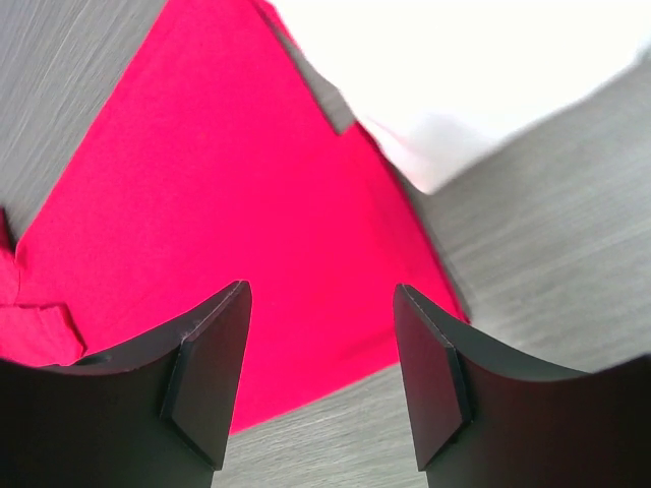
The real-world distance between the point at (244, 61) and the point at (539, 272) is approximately 23 cm.
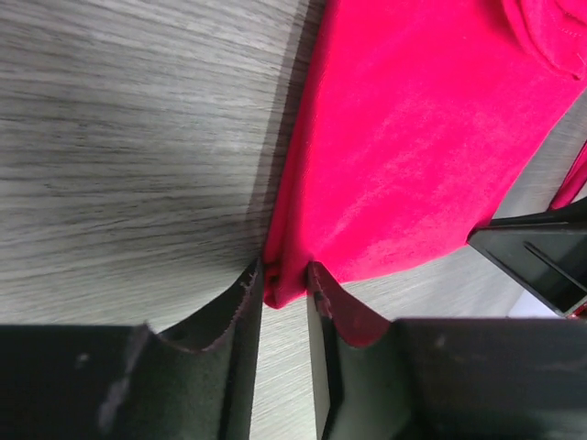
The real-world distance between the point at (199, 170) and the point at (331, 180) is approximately 5 cm.
